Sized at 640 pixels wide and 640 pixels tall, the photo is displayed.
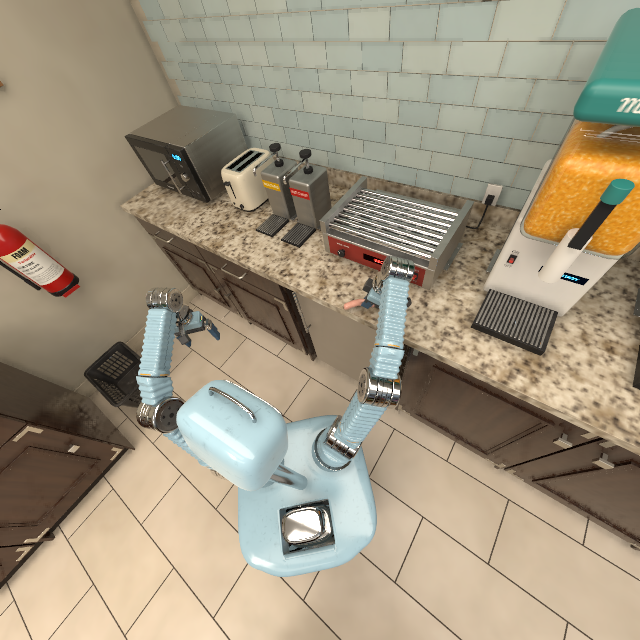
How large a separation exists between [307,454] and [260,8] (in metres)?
1.723

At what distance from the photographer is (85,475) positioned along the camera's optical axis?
153.0 cm

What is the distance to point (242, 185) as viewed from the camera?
1.335 meters

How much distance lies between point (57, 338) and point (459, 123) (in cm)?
235.3

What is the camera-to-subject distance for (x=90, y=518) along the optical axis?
1.598 metres

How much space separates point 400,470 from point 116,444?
161.4 centimetres

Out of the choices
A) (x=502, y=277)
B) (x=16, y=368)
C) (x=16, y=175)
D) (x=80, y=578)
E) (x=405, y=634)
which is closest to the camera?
(x=502, y=277)

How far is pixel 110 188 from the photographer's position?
5.388 feet

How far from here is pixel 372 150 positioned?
1234 mm

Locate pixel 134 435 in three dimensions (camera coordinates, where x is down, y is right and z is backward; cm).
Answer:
(74.4, -119.5, -183.1)

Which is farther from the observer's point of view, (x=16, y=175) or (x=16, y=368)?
(x=16, y=368)

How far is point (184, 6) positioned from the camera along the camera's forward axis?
48.90 inches

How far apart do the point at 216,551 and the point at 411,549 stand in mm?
957

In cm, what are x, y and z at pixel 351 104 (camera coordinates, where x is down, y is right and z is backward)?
(-86.5, 12.6, -114.0)

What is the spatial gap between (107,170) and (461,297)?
194.8 centimetres

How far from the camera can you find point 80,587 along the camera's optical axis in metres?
1.429

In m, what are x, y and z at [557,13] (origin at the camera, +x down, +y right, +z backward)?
(-0.749, 0.580, -0.694)

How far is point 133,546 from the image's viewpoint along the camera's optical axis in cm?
149.3

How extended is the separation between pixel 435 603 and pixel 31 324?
246.2 cm

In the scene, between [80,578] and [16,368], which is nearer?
[80,578]

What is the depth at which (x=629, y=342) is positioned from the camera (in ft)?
2.692

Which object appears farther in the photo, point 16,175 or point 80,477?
point 80,477

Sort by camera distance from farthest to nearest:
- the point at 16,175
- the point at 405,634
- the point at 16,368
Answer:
the point at 16,368, the point at 16,175, the point at 405,634
